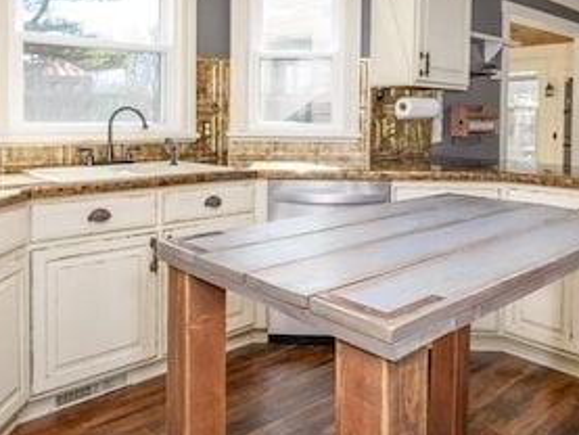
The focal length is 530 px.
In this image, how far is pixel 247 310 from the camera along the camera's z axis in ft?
9.26

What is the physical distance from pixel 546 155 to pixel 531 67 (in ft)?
3.30

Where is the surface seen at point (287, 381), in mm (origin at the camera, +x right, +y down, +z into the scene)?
(-12, 705, 2532)

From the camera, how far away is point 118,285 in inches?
88.7

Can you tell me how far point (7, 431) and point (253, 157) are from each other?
180 centimetres

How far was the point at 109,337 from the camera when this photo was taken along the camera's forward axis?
7.48ft

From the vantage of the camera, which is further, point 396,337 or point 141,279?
point 141,279

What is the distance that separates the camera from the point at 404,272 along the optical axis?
1086 millimetres

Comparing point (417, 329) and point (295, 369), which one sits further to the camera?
point (295, 369)

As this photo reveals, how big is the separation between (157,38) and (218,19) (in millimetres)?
400

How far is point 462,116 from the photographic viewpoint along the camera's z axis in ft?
12.4

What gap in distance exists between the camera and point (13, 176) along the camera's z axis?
2.25 meters

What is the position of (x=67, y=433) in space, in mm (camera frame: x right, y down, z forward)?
(-826, 778, 2121)

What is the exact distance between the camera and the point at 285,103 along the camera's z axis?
129 inches

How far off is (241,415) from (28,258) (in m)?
1.03

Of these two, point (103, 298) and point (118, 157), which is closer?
point (103, 298)

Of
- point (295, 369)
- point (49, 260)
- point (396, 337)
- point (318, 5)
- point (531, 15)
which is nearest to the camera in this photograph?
point (396, 337)

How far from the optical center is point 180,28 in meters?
2.89

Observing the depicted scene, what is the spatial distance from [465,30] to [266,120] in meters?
1.44

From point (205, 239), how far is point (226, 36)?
84.1 inches

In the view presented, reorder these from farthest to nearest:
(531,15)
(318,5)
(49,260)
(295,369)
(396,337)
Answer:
(531,15) → (318,5) → (295,369) → (49,260) → (396,337)

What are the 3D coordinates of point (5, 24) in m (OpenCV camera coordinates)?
(-1.31, -0.90, 2.31)

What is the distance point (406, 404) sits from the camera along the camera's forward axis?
89 centimetres
